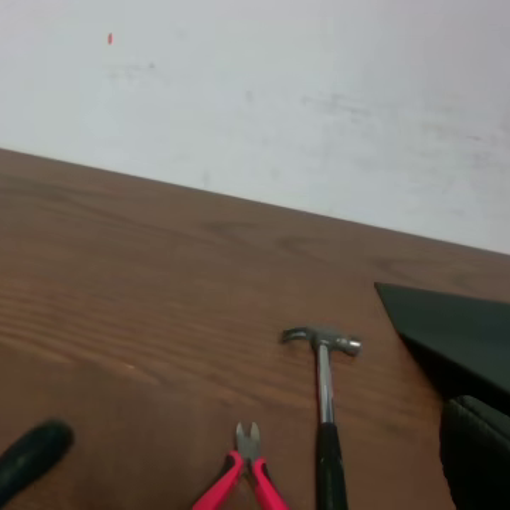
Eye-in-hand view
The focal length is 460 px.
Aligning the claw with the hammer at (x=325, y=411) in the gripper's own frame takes 75 millimetres right and 166 millimetres down.
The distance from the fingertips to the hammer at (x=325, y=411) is 249 millimetres.
